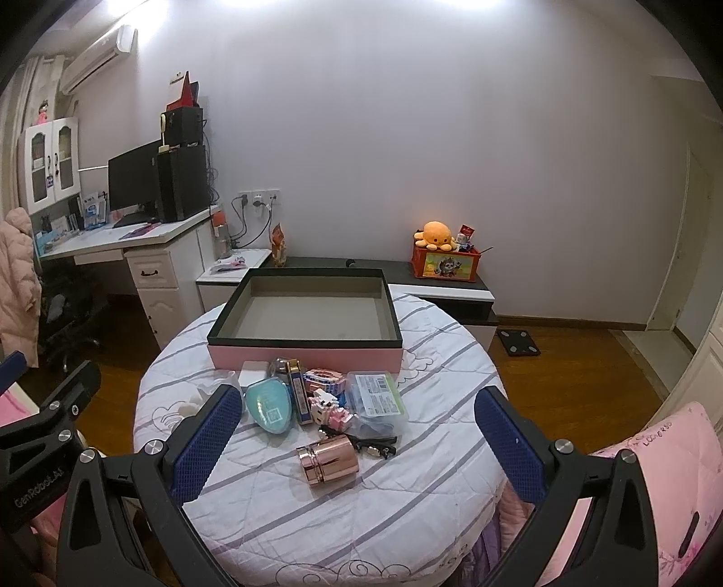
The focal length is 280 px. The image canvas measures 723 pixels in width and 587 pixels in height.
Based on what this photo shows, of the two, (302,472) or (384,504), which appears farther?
(302,472)

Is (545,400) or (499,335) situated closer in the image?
(545,400)

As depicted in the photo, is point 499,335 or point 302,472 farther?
point 499,335

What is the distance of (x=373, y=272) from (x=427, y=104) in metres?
1.131

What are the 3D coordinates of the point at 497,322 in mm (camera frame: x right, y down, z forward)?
(710, 65, 1278)

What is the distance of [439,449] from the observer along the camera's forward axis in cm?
28.5

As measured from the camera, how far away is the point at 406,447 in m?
0.290

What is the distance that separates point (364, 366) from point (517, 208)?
147.2cm

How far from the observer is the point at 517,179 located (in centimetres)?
124.3

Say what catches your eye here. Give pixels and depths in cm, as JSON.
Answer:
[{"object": "green label", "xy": [377, 395], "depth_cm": 31.7}, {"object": "rose-gold metal cylinder", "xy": [328, 458], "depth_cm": 24.2}, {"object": "teal egg-shaped case", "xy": [268, 404], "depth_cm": 30.3}]

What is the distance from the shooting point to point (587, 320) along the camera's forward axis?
1698 millimetres

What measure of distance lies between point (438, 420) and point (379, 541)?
0.560ft

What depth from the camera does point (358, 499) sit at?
0.769 ft

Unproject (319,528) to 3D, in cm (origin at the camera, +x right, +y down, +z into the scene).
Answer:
(-3.5, 20.9, 20.3)

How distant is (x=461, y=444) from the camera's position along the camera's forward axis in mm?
288

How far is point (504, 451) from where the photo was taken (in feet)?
0.253

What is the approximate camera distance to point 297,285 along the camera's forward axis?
0.566 m

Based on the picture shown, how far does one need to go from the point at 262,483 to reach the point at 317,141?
4.652ft
